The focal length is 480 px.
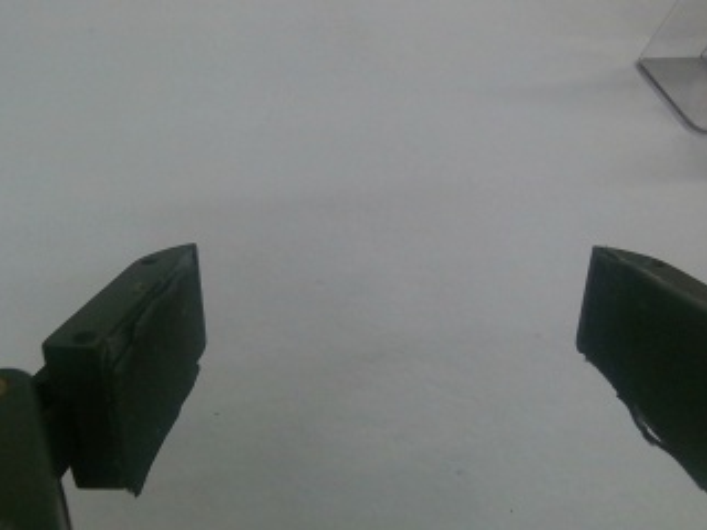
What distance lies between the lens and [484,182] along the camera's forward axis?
0.195 m

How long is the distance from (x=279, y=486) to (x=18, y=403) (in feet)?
0.263

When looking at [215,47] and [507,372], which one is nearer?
[507,372]

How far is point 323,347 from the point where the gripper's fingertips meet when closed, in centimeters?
4.5

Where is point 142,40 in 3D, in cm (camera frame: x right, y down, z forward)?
(-9.8, -10.4, 21.8)

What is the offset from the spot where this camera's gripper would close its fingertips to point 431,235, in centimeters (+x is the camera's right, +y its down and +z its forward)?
(2.1, -1.3, 6.4)

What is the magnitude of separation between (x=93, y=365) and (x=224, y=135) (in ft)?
0.477

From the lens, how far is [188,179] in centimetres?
17.6

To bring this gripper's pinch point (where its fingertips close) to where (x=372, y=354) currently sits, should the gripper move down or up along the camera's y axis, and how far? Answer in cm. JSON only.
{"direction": "down", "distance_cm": 2.6}

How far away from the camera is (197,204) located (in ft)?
0.561

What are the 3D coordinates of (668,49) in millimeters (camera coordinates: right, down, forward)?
(157, -108, 241)

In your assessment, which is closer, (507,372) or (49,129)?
(507,372)

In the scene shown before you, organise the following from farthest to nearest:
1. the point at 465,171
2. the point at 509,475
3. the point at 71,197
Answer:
the point at 465,171 → the point at 71,197 → the point at 509,475

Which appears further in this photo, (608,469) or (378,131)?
(378,131)

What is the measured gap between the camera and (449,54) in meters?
0.242

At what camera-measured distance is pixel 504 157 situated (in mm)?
204

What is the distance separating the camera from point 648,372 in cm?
8.2

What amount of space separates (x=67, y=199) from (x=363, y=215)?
0.344 ft

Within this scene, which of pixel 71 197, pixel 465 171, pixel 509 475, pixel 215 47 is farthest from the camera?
pixel 215 47

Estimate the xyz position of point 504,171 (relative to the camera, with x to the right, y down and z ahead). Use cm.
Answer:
(6.3, -3.9, 20.0)

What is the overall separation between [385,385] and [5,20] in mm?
236

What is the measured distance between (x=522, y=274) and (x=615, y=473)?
0.067m

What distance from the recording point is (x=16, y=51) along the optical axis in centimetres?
20.4

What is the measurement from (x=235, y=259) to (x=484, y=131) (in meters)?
0.124

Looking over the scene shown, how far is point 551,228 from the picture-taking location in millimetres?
185

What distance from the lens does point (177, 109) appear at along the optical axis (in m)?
0.197

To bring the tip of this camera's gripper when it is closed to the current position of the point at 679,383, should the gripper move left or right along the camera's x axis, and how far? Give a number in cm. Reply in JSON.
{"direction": "right", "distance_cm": 4.4}
